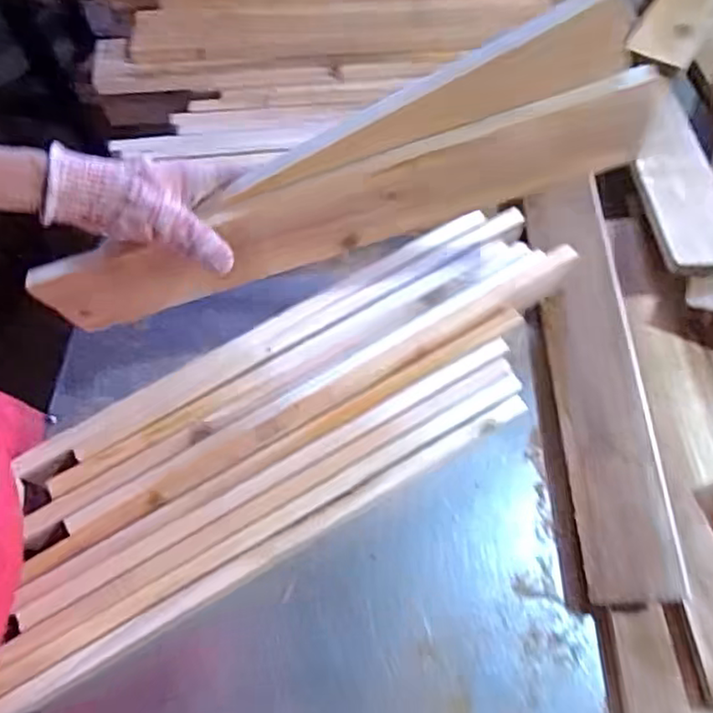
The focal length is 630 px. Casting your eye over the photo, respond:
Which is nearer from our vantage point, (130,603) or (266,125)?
(130,603)

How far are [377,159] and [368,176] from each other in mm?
14

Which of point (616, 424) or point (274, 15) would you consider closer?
point (616, 424)

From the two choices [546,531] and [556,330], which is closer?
[546,531]

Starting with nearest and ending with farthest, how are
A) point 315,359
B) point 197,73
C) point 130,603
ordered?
point 130,603 < point 315,359 < point 197,73

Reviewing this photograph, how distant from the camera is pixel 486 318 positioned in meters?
0.599

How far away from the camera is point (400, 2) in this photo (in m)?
0.750

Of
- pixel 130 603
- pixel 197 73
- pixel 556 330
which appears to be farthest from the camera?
pixel 197 73

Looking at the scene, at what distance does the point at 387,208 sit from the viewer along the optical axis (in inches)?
19.58

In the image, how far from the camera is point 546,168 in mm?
488

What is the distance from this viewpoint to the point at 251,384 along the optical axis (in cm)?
57.3

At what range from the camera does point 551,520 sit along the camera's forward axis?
1.981 feet

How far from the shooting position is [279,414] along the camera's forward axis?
56.1cm

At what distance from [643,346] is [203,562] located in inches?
18.67

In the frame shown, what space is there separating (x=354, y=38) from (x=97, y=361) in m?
0.477

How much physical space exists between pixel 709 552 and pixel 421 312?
1.091 feet

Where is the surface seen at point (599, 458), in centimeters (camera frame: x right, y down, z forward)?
(23.4, 9.8, 60.6)

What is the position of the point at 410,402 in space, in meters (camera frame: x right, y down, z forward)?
(0.049, 0.041, 0.570)

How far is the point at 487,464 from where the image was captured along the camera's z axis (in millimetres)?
625

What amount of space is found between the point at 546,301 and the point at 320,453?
298mm

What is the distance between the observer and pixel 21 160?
432 millimetres

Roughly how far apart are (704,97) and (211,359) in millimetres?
763

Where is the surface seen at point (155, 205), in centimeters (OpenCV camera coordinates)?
(-14.8, -11.1, 46.2)
